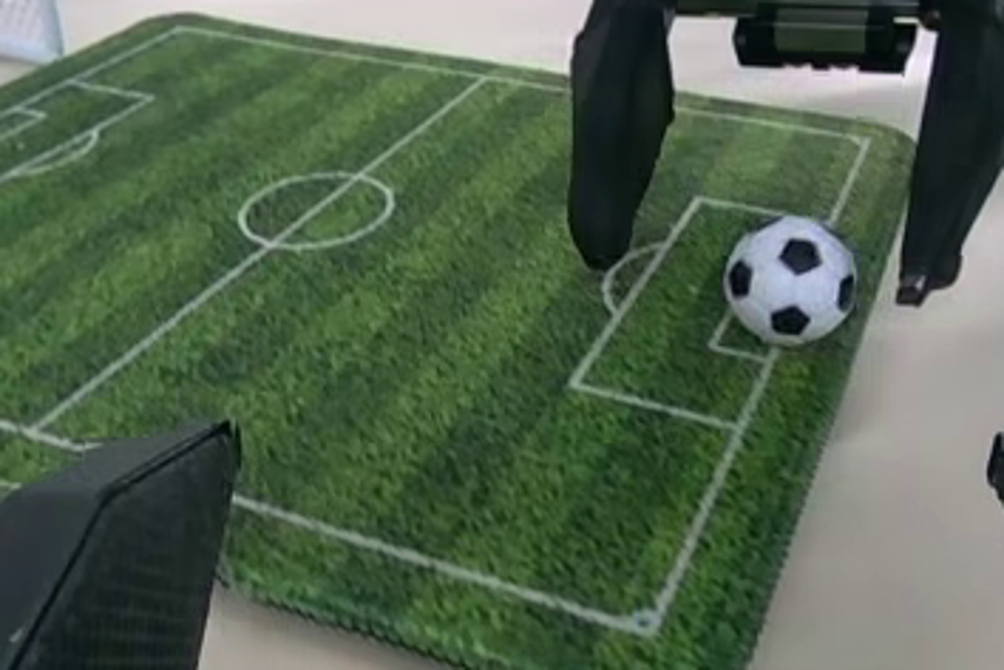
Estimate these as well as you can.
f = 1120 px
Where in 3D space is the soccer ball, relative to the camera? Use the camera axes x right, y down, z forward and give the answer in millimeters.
(43, -21, 192)
